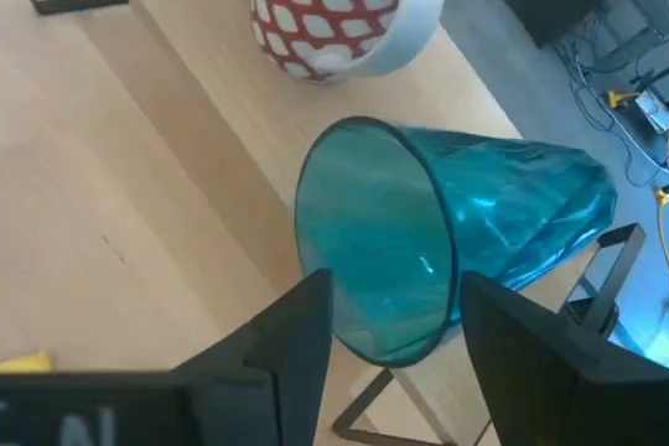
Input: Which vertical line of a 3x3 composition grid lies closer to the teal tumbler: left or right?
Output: Right
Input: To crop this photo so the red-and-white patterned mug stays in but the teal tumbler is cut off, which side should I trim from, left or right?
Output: Right
